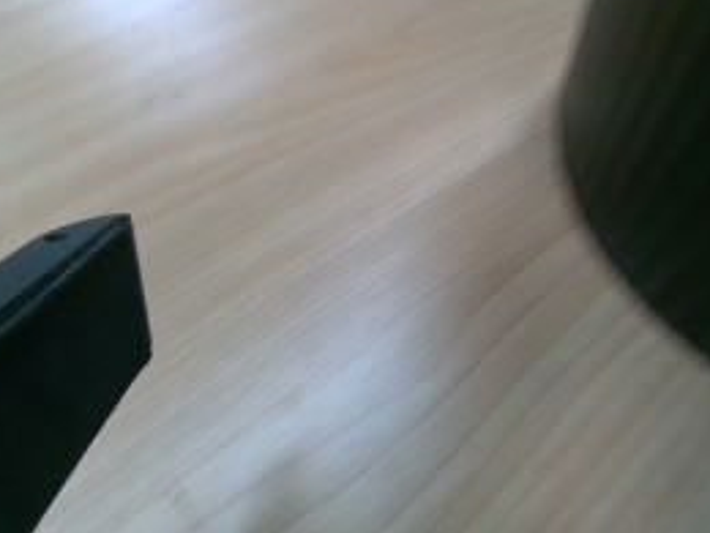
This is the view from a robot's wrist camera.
Now determine: the spot at (621, 312) or the spot at (132, 102), which is farther from the camera?
the spot at (132, 102)

In this picture, how far from the camera is the spot at (383, 263) in centimetres?
18.4 cm

From where this photo was taken, how far away is the spot at (689, 105) in centimetres?
13.0 cm

what depth is the spot at (315, 143) at
Give it in centimetres.
20.8 cm

So how far away from us is the spot at (654, 288) in this picture in centimetres?
16.6 cm

